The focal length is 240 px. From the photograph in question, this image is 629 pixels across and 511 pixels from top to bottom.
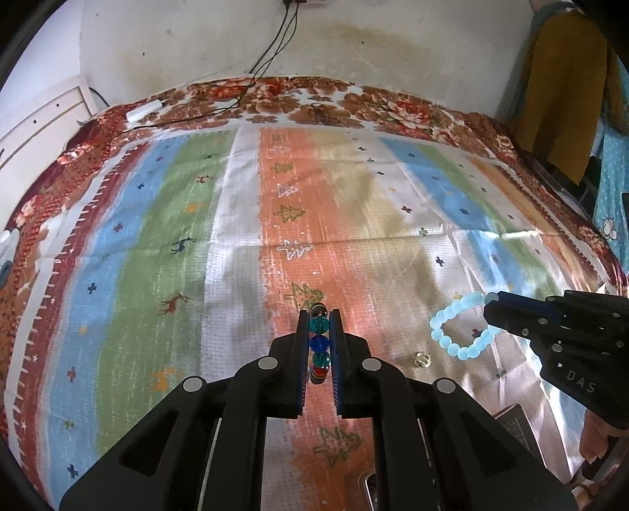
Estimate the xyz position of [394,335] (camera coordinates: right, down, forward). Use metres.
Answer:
(0.078, 0.078, 0.232)

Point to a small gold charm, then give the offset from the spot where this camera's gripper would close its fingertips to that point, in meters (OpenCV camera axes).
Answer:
(423,359), offset (0.106, 0.066, 0.084)

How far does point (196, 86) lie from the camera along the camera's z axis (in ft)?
2.17

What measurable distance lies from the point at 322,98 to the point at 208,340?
0.84 metres

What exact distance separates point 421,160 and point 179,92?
880 mm

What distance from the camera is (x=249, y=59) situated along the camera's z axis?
65.1 cm

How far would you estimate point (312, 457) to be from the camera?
14.6cm

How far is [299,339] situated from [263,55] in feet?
3.26

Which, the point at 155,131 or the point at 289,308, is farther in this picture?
the point at 155,131

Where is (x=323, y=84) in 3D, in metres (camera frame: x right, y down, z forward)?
(0.019, -0.664, 0.740)

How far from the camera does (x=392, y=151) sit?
547mm

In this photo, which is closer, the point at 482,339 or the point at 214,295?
the point at 482,339

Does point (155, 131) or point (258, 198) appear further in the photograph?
point (155, 131)

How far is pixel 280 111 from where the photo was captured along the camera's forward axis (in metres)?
0.64

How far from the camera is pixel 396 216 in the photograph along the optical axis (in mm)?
360

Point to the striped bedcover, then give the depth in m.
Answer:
(244, 220), 0.315 m

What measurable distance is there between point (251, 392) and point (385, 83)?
3.666 ft

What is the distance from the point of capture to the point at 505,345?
0.22m

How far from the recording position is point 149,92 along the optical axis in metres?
0.63

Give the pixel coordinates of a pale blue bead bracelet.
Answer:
[458,326]
